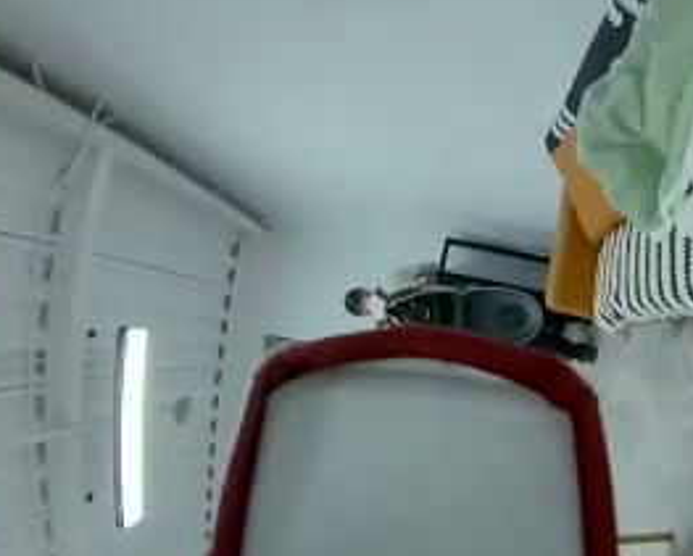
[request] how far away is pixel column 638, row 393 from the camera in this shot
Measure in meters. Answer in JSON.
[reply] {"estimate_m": 1.399}
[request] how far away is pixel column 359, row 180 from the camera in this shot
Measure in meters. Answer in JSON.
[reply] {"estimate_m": 2.482}
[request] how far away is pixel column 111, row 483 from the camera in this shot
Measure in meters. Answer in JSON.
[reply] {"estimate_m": 2.276}
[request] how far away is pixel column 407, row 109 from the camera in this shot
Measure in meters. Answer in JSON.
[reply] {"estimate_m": 1.602}
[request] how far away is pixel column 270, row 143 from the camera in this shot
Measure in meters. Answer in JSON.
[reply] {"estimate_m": 2.185}
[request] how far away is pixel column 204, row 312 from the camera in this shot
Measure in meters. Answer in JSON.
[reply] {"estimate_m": 3.325}
